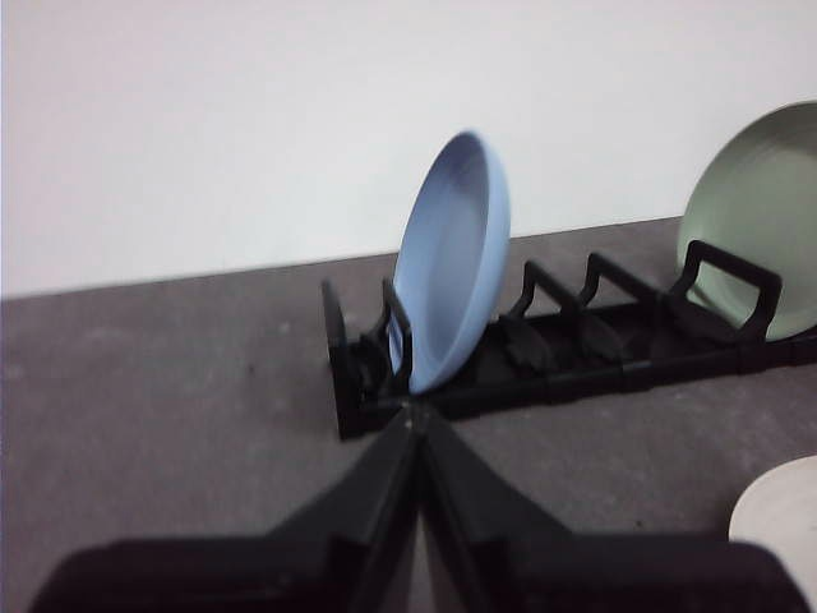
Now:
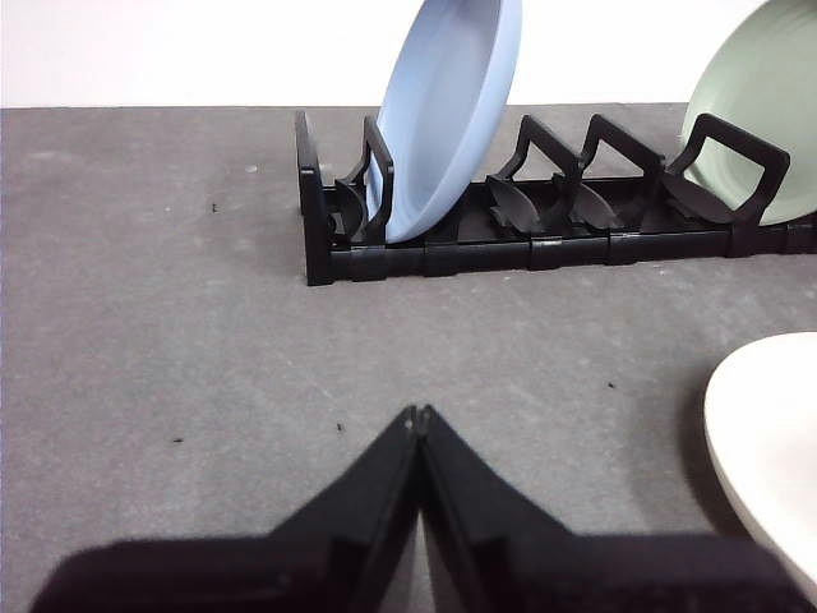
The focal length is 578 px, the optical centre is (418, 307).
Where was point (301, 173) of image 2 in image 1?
[329, 338]
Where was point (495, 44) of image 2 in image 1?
[488, 221]
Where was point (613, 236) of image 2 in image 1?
[625, 366]
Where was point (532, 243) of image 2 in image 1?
[548, 379]
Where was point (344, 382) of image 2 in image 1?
hidden
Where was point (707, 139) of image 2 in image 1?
[702, 263]
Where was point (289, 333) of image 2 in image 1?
hidden
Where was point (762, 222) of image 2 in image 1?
[768, 339]
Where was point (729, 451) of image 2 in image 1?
hidden
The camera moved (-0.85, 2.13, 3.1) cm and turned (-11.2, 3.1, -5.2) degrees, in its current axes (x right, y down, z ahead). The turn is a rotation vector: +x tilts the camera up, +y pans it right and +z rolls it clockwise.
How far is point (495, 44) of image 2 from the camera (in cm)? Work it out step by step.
In image 1: (488, 221)
Lens distortion: small
With the camera's turn undone = (488, 221) rotated by (11.2, -3.1, 5.2) degrees = (472, 107)
Shift in y = 107 - 44 = 63 px
Pixels from centre = 107 - 307 = -200 px
Depth = (focal length * move down - pixels from centre * move ahead) / shift = (578 * 2.13 - (-200) * 3.1) / 63 = (1231.14 - (-620)) / 63 = 1851.14 / 63 = 29.4 cm
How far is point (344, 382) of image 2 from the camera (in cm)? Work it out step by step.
In image 1: hidden, so can't triangulate
Depth by eye ~ 30.2 cm
